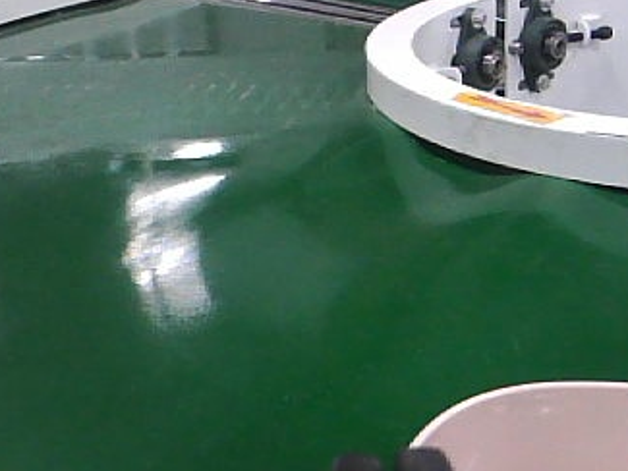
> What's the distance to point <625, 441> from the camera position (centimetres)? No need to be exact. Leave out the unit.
32
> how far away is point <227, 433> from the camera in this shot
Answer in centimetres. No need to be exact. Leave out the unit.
39
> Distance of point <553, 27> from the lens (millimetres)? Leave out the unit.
1003
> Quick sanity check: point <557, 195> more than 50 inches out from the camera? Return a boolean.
False
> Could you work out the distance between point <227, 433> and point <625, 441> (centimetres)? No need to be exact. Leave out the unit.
16
